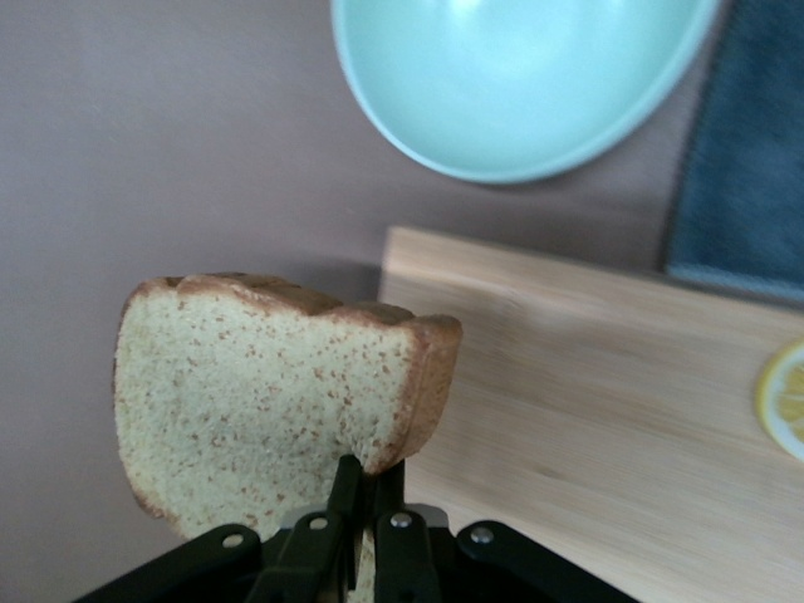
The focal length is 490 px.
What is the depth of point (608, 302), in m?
0.218
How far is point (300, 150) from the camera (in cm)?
27.7
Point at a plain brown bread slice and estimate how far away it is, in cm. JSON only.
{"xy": [253, 380], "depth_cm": 15.9}
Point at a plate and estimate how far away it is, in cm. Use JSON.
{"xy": [490, 91], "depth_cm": 21.5}
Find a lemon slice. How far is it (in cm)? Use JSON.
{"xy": [780, 392], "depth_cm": 19.6}
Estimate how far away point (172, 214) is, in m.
0.329
